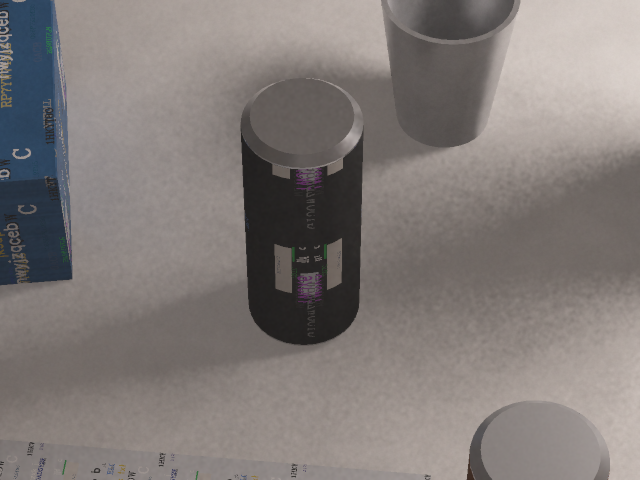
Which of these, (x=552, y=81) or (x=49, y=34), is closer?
(x=49, y=34)

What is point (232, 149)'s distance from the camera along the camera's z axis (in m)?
1.044

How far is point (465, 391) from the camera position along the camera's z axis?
0.947 metres

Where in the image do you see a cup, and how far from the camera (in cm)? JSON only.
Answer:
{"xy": [446, 71], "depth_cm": 99.1}

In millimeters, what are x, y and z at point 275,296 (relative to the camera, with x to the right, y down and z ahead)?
(-20, 26, 935)

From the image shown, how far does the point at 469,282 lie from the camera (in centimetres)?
98.8

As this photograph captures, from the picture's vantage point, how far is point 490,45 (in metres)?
0.983

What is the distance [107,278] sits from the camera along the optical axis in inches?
38.97

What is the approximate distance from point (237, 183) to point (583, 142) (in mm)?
179

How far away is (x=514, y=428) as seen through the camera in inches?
30.39

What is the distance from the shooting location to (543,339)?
0.966 m

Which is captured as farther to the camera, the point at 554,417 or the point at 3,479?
the point at 3,479

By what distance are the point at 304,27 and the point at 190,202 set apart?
13.7 centimetres

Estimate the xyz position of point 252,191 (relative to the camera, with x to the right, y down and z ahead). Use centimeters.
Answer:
(-3.0, -2.1, 89.1)

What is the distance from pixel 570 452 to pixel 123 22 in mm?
440

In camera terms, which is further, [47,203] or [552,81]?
[552,81]

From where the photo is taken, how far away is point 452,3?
3.400 ft

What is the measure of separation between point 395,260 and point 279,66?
0.145m
